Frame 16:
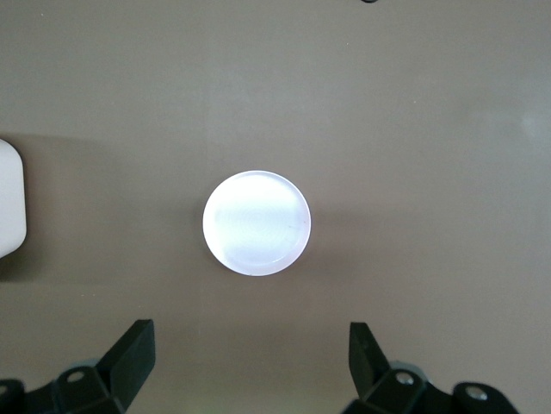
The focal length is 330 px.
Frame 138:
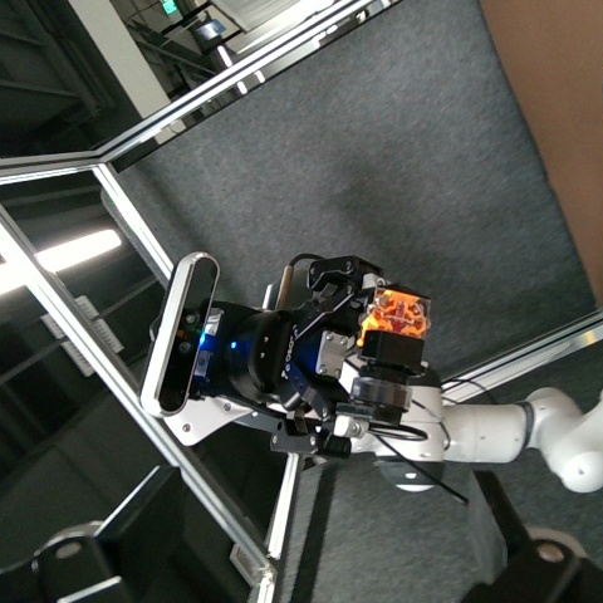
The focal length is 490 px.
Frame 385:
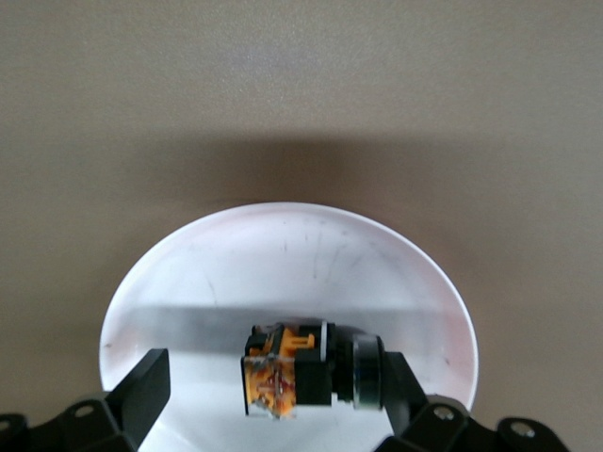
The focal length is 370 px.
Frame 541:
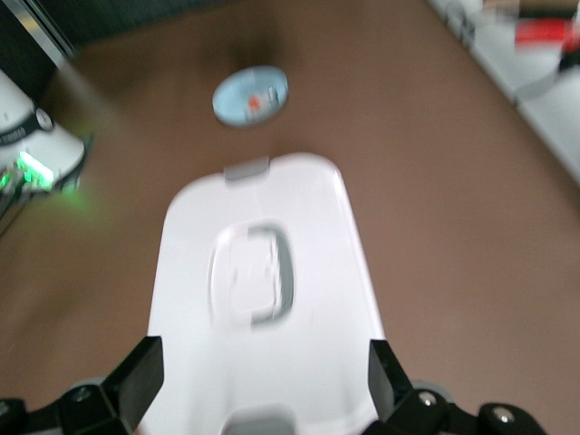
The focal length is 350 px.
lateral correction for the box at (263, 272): Left.
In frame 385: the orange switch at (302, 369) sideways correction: 0.010 m right.
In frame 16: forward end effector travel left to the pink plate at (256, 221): 0.425 m.
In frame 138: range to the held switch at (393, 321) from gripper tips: 0.143 m.
